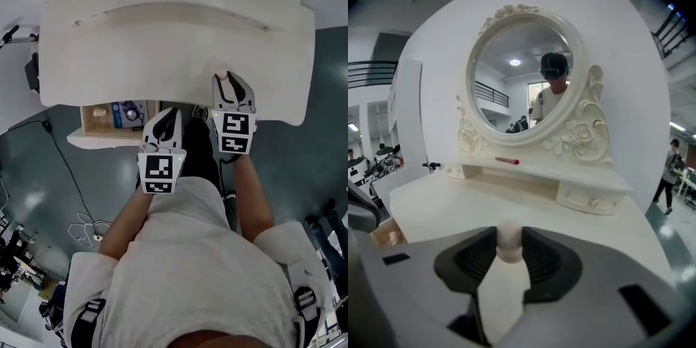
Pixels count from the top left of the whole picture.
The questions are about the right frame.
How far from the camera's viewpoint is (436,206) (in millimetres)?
242

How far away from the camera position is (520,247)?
9.7cm

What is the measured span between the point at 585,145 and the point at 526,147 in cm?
19.6

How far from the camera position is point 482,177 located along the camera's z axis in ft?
1.47

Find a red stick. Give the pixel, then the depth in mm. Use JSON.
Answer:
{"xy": [508, 160], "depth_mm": 336}

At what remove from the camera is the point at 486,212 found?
245 millimetres

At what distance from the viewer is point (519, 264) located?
134 mm

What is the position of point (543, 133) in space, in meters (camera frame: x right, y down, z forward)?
(0.072, -0.134, 0.328)

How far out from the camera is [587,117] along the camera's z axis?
0.27m

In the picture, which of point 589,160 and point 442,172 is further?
point 442,172

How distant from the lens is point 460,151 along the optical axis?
52.0 cm

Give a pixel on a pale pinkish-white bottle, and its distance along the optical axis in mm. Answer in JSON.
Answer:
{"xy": [508, 239], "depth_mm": 96}

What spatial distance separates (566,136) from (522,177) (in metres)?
0.22

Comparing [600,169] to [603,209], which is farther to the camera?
[600,169]

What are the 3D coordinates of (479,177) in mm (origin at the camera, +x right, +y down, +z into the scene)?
(-195, 14, 447)

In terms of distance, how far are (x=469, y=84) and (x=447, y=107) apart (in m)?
0.25

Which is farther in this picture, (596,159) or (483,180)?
(483,180)

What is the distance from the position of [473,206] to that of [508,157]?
238 mm

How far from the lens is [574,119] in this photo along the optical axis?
282 millimetres
